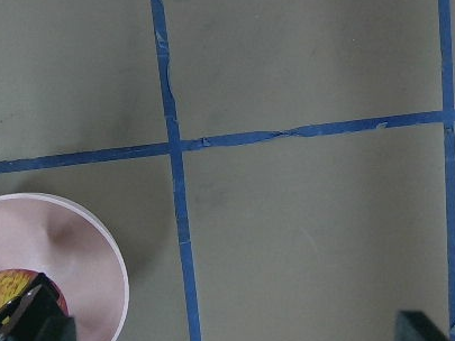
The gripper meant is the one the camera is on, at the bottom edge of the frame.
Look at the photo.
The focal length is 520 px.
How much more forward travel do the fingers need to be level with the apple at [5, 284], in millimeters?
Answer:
182
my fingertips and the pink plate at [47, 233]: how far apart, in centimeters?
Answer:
31.1
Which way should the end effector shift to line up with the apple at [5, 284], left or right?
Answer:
left
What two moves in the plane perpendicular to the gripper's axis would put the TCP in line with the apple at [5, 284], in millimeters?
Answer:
138 left, 56 down
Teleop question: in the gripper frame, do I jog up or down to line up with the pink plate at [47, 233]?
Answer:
down
